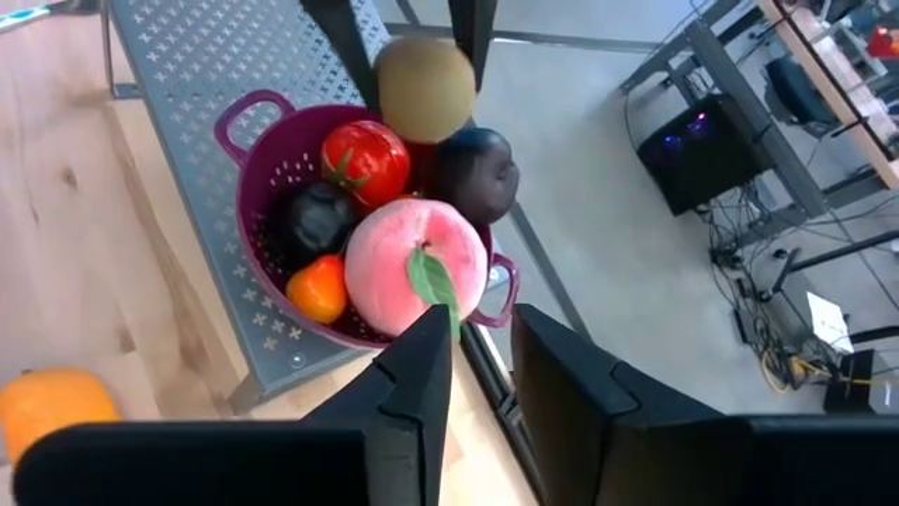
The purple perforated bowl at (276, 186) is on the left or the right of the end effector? Left.
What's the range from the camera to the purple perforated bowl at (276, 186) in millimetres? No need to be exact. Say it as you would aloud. Two hundred fifty-nine millimetres.
